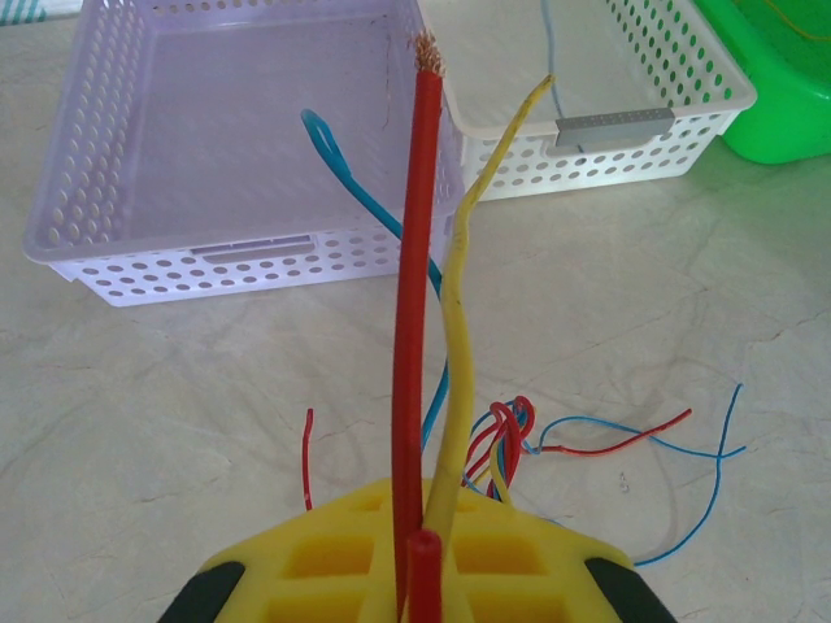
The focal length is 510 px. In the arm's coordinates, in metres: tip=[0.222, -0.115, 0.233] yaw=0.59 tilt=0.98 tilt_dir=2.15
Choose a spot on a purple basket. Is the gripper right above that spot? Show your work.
Purple basket: at (78, 195)
Going straight down, the gripper lands at: (401, 572)
Offset right in the picture ≈ -0.214 m
Offset up in the picture ≈ 0.218 m
Picture right, in the arm's axes = (cos(yaw), sin(yaw)) = (cos(0.59), sin(0.59)) = (0.831, 0.556)
Picture up, in the arm's axes = (-sin(yaw), cos(yaw)) = (-0.556, 0.831)
Move = offset right * picture right + offset up * picture up = -0.214 * (0.831, 0.556) + 0.218 * (-0.556, 0.831) = (-0.299, 0.062) m
New position = tip + move = (0.222, -0.115) + (-0.299, 0.062) = (-0.077, -0.053) m
Length of the move = sqrt((-0.299)^2 + 0.062^2) = 0.305 m
Lined up (within 0.02 m)? 0.305 >= 0.02, so no
